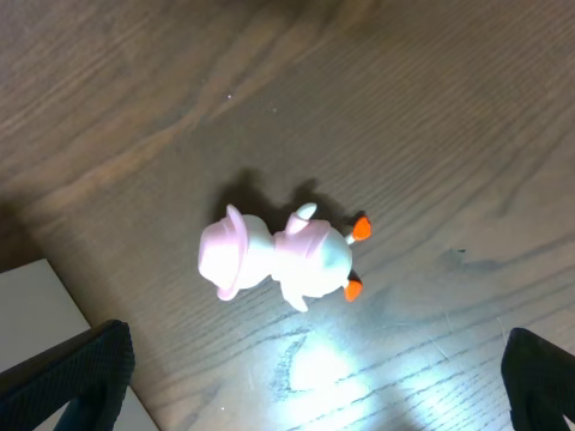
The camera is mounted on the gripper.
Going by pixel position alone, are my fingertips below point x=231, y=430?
No.

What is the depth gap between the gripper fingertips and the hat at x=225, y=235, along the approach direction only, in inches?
Close to 6.1 inches.

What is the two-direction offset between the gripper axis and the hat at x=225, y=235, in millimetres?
You'd move 57 millimetres left and 48 millimetres down.

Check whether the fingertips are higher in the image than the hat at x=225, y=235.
No.

